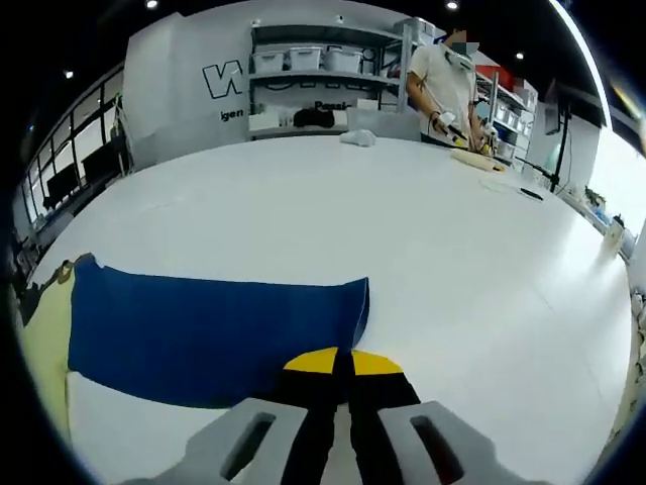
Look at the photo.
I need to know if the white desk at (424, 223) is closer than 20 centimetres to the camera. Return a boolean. false
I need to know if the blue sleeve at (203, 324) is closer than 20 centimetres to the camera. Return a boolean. true
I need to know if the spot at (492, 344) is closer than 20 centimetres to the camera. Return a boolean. true
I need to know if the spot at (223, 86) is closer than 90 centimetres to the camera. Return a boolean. false
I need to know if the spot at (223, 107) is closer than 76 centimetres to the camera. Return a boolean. false
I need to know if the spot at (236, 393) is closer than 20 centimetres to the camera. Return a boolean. true
